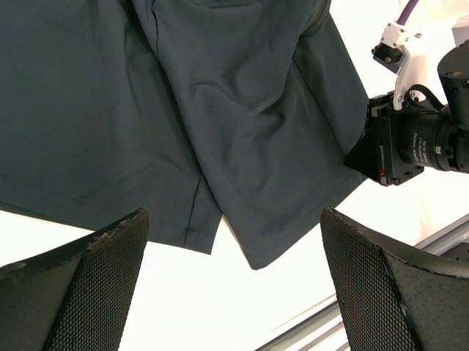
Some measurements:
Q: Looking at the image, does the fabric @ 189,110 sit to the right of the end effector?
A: No
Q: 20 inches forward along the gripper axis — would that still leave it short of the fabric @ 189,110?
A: No
